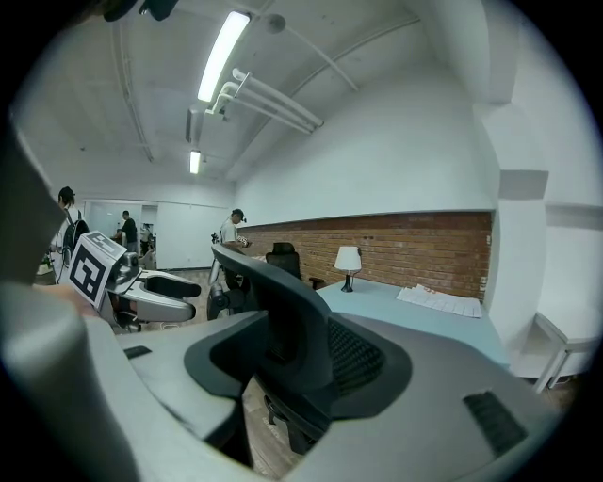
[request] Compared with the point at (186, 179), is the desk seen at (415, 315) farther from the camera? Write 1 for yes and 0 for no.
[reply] 0
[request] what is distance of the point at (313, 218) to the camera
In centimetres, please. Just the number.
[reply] 168.4
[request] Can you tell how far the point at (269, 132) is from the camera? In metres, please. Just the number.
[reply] 2.054
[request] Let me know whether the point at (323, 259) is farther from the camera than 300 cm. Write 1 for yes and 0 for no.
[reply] 0
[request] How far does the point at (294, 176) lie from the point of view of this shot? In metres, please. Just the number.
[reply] 1.938
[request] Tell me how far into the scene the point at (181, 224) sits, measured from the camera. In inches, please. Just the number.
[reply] 128.8
